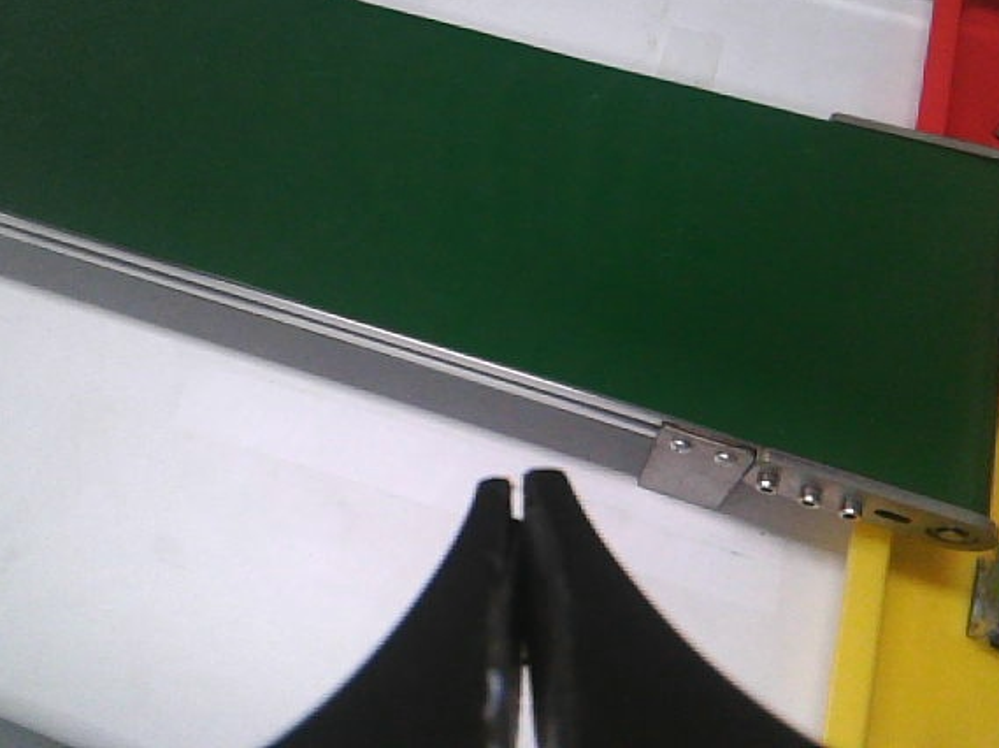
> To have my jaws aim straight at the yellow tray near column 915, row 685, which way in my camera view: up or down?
Shift down.
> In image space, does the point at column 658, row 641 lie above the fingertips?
No.
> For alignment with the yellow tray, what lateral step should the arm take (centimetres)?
14.4 cm to the right, roughly.
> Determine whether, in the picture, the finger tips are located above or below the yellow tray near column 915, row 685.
The finger tips appear above the yellow tray near column 915, row 685 in the picture.
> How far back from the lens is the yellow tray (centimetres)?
The yellow tray sits about 32.2 cm away.
